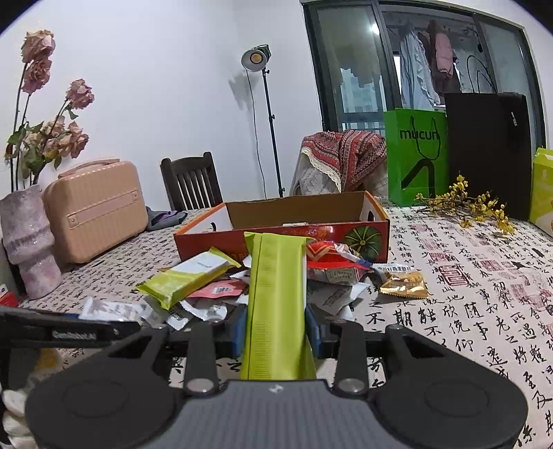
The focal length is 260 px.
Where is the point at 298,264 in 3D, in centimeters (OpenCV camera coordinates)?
(1.1, 0.8, 14.1)

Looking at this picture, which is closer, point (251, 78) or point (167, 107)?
point (167, 107)

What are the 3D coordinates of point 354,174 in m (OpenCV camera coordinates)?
(0.381, -0.376, 1.206)

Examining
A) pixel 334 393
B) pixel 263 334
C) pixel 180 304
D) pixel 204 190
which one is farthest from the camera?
pixel 204 190

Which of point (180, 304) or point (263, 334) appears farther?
point (180, 304)

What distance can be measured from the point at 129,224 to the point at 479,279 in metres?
0.834

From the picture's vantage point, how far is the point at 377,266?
1.089ft

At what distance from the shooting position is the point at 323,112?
1898 mm

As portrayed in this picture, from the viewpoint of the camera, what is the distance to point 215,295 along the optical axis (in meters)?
0.286

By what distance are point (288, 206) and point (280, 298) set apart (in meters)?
0.462

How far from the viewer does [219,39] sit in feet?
4.582

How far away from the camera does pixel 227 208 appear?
601 millimetres

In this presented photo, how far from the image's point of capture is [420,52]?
175.0 centimetres

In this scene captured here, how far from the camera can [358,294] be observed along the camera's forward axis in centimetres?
27.0

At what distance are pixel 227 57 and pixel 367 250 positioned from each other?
1975mm

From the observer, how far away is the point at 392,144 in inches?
24.30

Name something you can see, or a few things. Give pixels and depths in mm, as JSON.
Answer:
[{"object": "table", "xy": [466, 276], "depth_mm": 287}, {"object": "wooden chair", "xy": [192, 181], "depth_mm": 1231}, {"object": "pink case", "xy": [94, 209], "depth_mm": 555}, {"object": "studio lamp", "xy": [255, 58], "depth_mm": 1471}]

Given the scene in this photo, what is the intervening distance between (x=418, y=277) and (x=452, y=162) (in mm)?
493
